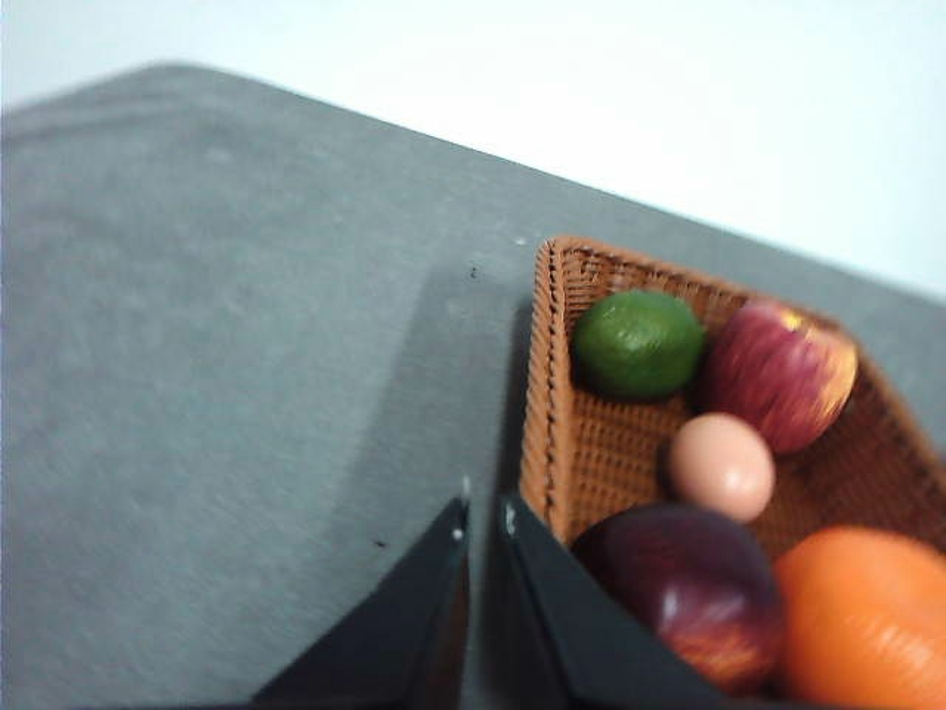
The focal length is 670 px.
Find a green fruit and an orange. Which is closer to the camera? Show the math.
Green fruit: pixel (639, 339), depth ≈ 33.7 cm
Orange: pixel (862, 590), depth ≈ 21.7 cm
Depths: 21.7 < 33.7
Answer: orange
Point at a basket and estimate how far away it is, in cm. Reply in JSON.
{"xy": [875, 474], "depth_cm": 32.6}
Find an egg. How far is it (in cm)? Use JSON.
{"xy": [720, 465], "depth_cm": 28.9}
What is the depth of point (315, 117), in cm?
64.9
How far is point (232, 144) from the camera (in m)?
0.536
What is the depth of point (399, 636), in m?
0.080
